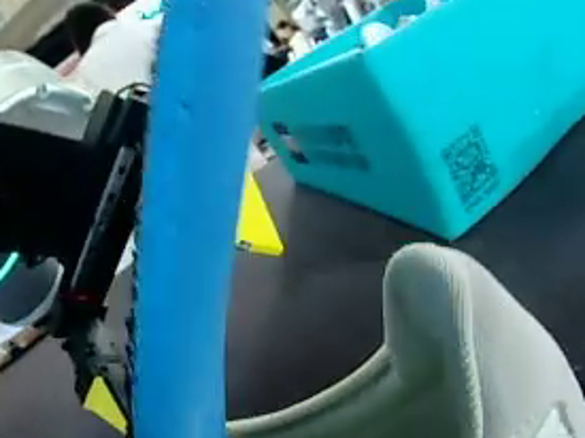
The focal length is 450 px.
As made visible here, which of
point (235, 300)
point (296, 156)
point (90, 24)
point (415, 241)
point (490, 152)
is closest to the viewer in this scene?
point (490, 152)

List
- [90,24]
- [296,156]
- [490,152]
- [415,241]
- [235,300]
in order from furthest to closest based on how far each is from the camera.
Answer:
[90,24], [296,156], [235,300], [415,241], [490,152]

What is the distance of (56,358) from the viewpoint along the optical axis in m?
0.57

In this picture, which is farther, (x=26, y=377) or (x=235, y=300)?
(x=26, y=377)

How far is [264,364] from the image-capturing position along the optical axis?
0.31 metres

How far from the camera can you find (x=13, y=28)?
18.555ft

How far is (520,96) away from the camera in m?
0.30

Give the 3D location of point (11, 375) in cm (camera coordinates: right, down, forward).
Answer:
(-47.9, 26.7, 63.0)

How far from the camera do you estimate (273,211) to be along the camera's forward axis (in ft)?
1.92

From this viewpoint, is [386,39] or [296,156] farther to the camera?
[296,156]

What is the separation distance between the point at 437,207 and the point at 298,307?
134 mm

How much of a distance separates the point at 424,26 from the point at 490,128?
8.4cm

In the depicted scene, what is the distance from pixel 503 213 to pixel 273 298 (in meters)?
0.20

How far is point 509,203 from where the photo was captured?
0.31 m

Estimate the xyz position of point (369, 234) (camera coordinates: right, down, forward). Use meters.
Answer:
(0.067, 0.012, 0.389)

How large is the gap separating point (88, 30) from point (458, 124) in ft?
5.04

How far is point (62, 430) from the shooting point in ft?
1.20

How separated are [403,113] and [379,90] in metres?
0.02

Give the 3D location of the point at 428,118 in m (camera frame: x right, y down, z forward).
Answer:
(0.090, -0.066, 0.279)

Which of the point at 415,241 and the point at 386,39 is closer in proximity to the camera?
the point at 386,39

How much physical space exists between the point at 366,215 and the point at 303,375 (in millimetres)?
192

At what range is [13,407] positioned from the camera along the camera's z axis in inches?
19.54

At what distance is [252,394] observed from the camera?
283mm
